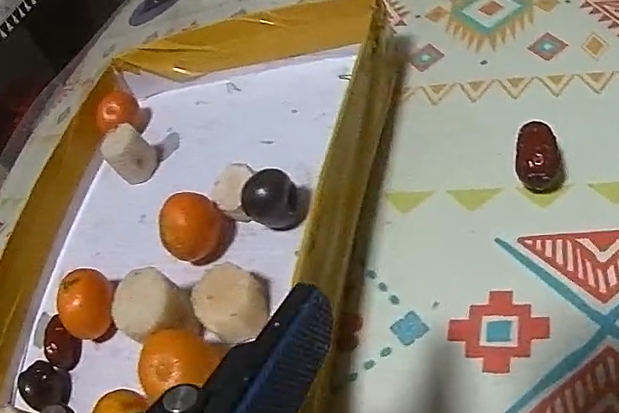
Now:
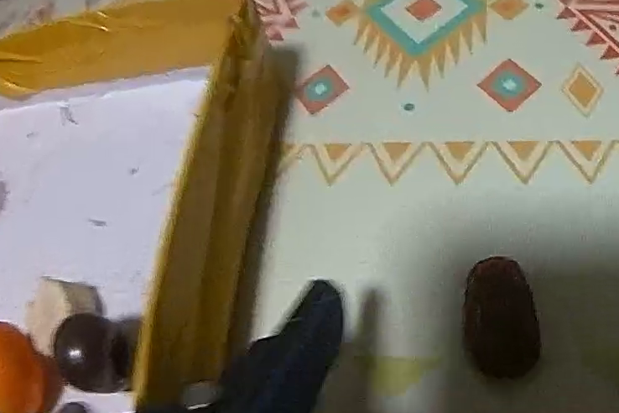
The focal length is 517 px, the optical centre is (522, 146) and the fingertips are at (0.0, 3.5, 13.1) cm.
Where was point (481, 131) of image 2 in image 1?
[529, 72]
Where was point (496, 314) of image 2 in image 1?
[536, 155]
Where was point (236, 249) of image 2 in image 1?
[373, 148]
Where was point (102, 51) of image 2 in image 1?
[265, 40]
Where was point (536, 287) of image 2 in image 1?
[563, 149]
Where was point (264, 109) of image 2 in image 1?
[389, 71]
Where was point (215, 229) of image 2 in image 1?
[361, 137]
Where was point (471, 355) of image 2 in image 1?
[520, 179]
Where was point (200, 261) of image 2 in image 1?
[351, 154]
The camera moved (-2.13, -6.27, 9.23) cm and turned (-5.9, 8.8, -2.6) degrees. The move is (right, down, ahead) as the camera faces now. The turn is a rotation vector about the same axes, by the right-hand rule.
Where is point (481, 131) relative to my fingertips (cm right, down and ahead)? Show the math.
In image 1: (529, 72)
Lens distortion: small
With the camera's turn undone = (529, 72) rotated by (5.9, -8.8, 2.6) degrees = (453, 14)
Disparity in y = 14 - 131 = -117 px
Pixels from centre = 14 - 146 = -132 px
Depth = (focal length * move down - pixels from centre * move ahead) / disparity = (517 * (-6.27) - (-132) * 9.23) / (-117) = (-3241.59 - (-1218.36)) / (-117) = -2023.23 / (-117) = 17.3 cm
Right of the camera = (x - centre x) * depth / focal length = (481 - 522) * 17.3 / 517 = -1.4 cm
Down from the camera = (y - centre y) * depth / focal length = (131 - 146) * 17.3 / 517 = -0.5 cm
Offset = (right, down, depth) - fingertips = (-1.4, -0.5, 17.3) - (0.0, 3.5, 13.1) = (-1.4, -4.0, 4.2) cm
Between the fingers? no
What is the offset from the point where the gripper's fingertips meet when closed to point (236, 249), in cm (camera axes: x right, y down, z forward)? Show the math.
In image 1: (373, 148)
Lens distortion: too large to triangulate
Estimated depth: about 13.0 cm
Right of the camera: about -8.2 cm
Down from the camera: about 3.0 cm
Offset = (right, down, depth) - fingertips = (-8.2, 3.0, 13.0) - (0.0, 3.5, 13.1) = (-8.2, -0.5, -0.1) cm
Between the fingers? no
